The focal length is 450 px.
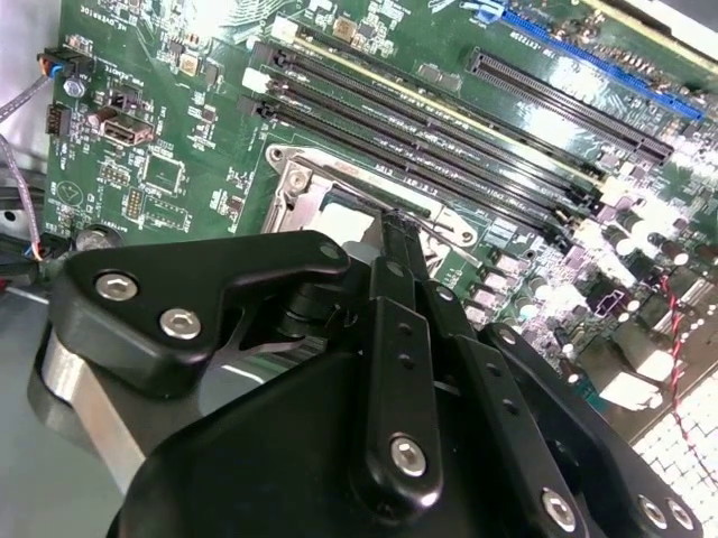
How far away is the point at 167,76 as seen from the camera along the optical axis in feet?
0.594

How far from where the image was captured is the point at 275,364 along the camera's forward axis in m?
0.250

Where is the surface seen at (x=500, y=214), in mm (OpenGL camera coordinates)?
(64, 23, -199)

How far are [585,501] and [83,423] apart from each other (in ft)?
0.315

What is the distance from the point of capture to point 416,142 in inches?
7.30

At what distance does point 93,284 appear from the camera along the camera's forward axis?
0.072m

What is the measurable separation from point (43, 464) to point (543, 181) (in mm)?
231

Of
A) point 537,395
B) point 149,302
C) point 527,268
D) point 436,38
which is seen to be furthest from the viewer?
point 527,268

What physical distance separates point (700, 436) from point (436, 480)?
0.622ft

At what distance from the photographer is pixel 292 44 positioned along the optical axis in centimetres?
15.9

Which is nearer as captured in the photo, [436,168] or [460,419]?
[460,419]

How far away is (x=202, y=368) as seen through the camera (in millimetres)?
73

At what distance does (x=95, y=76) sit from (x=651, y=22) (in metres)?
0.196

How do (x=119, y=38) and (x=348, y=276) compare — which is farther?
(x=119, y=38)

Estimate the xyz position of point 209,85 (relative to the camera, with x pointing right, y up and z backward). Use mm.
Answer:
(-61, 74, -182)

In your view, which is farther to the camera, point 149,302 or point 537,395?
point 537,395

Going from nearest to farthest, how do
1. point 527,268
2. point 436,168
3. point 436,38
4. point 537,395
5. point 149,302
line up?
point 149,302 < point 537,395 < point 436,38 < point 436,168 < point 527,268

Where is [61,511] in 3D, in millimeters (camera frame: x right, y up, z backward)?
(-107, -89, -159)

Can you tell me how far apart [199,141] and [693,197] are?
0.219 m

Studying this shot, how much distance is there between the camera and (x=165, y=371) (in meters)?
0.069

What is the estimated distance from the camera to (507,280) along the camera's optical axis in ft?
0.713

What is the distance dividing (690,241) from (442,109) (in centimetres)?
13.3

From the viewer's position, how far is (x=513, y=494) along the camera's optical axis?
6.7cm
